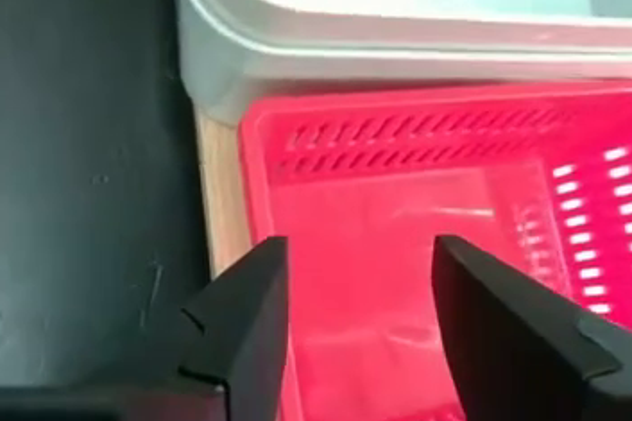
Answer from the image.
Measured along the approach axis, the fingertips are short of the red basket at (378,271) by 10.7 centimeters.
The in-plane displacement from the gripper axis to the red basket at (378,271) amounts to 1.4 centimeters to the right and 6.2 centimeters down.
